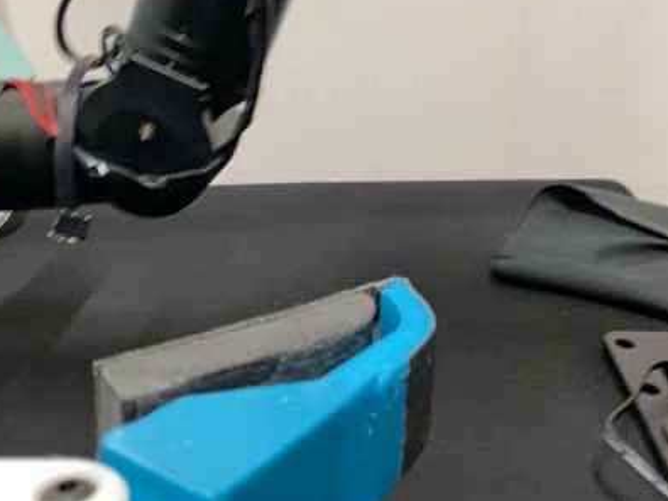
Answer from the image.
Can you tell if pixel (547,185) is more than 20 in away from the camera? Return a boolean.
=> True
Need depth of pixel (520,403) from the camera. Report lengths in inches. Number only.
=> 16.2
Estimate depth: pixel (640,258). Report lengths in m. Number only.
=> 0.573
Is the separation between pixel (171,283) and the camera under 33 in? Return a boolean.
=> True
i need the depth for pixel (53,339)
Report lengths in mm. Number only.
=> 482
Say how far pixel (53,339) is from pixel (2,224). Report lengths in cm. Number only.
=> 20.7
